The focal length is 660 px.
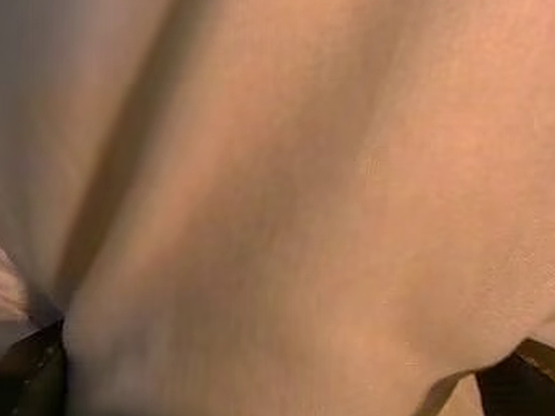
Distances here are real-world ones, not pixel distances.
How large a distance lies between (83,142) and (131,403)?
1.36 inches

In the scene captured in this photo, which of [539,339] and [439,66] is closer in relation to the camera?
[439,66]

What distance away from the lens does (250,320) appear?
0.076 m

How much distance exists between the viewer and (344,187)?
72 mm

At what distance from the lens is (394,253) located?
0.246 feet

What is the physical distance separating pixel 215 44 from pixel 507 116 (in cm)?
3.3

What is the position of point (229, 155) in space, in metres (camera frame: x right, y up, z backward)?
(-0.005, 0.006, -0.072)

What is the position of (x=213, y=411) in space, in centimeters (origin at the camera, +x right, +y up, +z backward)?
(-0.8, -2.5, -7.9)

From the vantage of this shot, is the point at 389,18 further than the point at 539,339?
No

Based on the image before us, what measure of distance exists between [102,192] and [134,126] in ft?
0.034

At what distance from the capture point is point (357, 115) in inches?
2.78

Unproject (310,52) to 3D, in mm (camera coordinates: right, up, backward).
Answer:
(3, 16, -71)

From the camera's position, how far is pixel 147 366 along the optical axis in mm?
81

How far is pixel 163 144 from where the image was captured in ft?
0.235

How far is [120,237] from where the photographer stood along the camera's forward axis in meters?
0.077

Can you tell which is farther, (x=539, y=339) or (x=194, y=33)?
(x=539, y=339)

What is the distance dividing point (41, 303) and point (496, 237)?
0.063 meters

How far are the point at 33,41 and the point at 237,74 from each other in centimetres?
2.5

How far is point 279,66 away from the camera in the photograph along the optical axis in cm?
7.0

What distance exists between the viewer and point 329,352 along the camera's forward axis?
0.077 meters
